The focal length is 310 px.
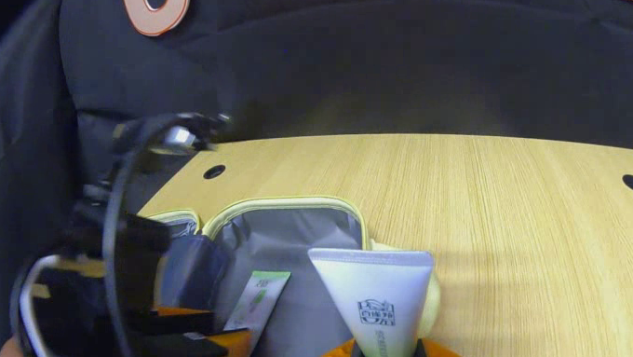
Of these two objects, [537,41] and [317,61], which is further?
[317,61]

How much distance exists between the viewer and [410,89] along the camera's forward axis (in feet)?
1.56

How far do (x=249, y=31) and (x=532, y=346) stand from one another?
653 millimetres

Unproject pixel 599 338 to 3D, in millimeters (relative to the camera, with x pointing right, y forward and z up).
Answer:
(275, 153, -178)

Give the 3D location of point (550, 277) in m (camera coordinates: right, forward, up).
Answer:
(0.256, 0.239, -0.120)

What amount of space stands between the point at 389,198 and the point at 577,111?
1.267ft

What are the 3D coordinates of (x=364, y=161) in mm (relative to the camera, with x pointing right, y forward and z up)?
(83, 517, 34)

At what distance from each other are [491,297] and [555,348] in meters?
0.10

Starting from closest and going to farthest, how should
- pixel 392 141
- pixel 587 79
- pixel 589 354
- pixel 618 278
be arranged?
pixel 589 354, pixel 618 278, pixel 587 79, pixel 392 141

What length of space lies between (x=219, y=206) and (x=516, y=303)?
47.9 cm

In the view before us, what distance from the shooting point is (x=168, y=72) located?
0.58 meters

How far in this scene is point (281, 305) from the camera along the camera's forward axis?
29.8 centimetres

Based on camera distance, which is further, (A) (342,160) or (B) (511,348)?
(A) (342,160)

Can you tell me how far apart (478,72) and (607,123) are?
11.02 inches

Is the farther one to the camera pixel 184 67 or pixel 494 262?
pixel 184 67

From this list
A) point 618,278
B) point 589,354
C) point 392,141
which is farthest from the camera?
point 392,141

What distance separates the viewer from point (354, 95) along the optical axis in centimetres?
52.1

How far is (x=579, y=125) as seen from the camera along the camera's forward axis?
377 millimetres

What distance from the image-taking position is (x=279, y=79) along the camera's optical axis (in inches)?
21.22

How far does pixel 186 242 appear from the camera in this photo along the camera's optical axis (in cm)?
33.0

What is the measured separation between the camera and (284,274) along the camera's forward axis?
33.0 cm

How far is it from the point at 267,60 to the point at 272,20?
0.09 m

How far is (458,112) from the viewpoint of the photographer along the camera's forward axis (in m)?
0.47
